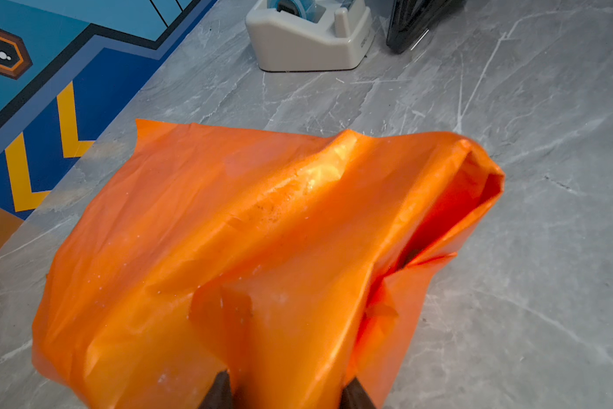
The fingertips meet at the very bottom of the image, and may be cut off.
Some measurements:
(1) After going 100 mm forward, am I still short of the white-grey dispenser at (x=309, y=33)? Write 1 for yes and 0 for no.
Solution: 1
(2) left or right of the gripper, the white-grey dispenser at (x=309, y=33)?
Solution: To center on the white-grey dispenser at (x=309, y=33), the arm must translate right.
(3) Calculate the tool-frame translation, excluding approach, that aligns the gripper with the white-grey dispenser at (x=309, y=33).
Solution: The alignment correction needed for the white-grey dispenser at (x=309, y=33) in the gripper's frame is 24 mm right and 111 mm up.
